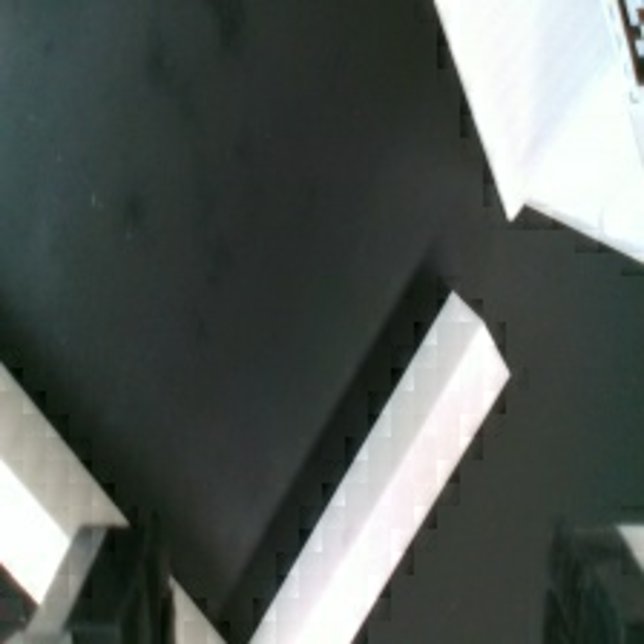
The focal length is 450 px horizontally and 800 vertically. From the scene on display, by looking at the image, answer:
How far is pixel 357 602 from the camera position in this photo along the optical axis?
0.204m

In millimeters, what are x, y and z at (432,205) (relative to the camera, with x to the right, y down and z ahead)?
(50, -30, 215)

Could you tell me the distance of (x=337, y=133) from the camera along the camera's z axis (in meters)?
0.202

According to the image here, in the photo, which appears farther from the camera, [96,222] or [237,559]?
[237,559]

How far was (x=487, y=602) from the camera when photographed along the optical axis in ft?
0.847

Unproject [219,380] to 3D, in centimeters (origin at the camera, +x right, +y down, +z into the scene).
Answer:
(-4.9, 1.7, 20.9)

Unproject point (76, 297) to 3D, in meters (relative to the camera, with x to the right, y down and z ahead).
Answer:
(-0.106, -0.005, 0.192)

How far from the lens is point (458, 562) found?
25.0cm

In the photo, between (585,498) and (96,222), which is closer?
(96,222)

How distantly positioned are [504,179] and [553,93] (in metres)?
0.031

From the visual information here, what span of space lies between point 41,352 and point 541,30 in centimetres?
23.5

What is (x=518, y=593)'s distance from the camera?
0.262 metres

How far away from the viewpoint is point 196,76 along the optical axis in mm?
188

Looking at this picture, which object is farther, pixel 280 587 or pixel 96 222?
pixel 280 587

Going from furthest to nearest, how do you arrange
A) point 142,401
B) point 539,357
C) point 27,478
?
1. point 539,357
2. point 142,401
3. point 27,478

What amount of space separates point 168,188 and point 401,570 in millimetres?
160

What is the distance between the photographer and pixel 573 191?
0.202 m

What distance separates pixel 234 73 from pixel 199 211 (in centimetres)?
3.6

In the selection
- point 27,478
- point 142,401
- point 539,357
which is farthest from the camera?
point 539,357

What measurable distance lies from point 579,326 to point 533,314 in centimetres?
2.8

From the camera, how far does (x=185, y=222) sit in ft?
0.642

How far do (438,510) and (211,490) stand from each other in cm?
11.8

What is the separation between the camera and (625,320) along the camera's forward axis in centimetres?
24.6
